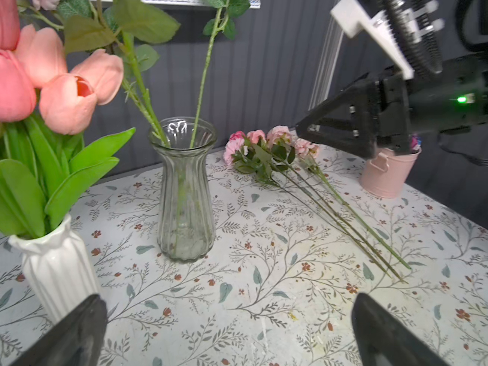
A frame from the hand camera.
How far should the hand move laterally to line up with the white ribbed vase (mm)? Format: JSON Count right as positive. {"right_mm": -171}
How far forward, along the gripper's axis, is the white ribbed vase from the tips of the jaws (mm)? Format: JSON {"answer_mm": 116}
